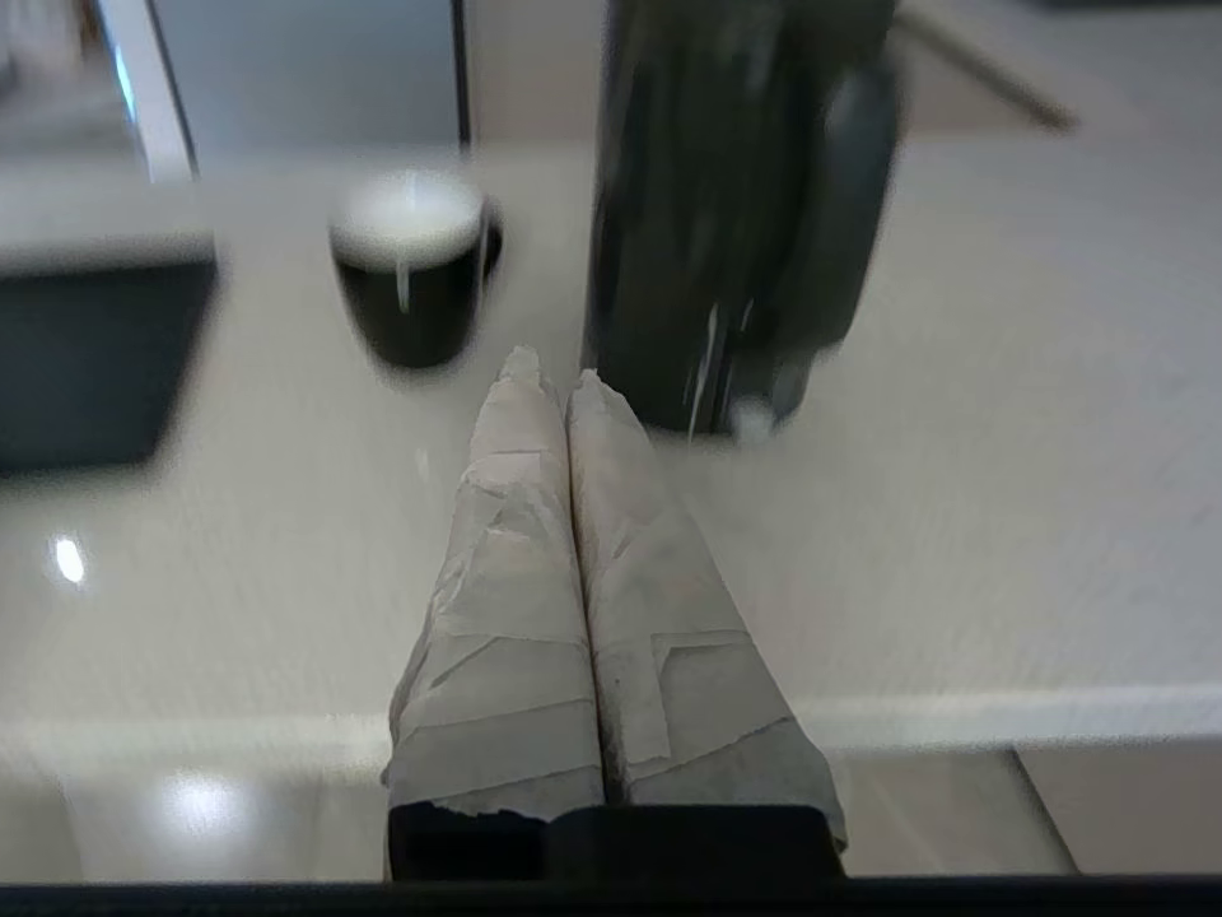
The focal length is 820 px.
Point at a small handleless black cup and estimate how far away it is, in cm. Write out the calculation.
Position in the image: (415, 266)
Opposite edges: (334, 252), (484, 285)
Size in pixels = √((484 - 334)² + (285 - 252)²) = 154 px
Real size ≈ 8.4 cm
Depth = focal length · real size / size in pixels = 820 · 8.4 / 154 = 44.7 cm
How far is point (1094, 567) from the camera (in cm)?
38.7
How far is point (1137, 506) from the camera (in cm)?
41.4
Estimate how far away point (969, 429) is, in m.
0.451
